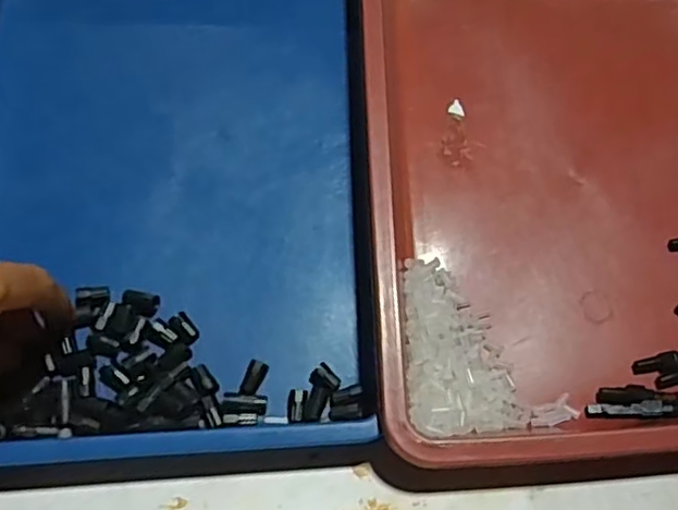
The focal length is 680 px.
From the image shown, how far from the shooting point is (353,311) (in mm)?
383

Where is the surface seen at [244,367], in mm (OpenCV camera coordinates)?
(-47, 59, 370)

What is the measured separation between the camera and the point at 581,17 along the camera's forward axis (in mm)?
464

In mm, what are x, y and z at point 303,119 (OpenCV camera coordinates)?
(-19, -82, 427)

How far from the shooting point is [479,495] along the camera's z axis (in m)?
0.328

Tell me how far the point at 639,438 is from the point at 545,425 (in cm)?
5.2

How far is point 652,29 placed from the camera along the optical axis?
18.15 inches

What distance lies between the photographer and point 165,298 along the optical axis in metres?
0.383

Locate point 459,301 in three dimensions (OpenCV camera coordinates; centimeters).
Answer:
(7.0, 2.6, 38.0)

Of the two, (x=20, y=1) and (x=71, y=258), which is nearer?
(x=71, y=258)

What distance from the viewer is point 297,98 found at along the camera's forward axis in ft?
1.416

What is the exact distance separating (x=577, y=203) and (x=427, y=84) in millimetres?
122

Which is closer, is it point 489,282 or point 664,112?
point 489,282

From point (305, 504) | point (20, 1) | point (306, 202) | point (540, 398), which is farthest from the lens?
point (20, 1)

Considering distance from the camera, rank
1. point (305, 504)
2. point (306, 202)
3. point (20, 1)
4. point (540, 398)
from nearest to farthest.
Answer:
point (305, 504), point (540, 398), point (306, 202), point (20, 1)

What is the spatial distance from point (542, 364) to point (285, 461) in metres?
0.148

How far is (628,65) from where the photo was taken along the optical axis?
1.469ft

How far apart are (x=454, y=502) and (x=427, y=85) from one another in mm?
255

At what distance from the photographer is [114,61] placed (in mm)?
445

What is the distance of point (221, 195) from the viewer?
41.1cm

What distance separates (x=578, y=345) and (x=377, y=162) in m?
0.155

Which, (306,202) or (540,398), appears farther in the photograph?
(306,202)

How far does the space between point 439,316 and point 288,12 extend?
22.5cm
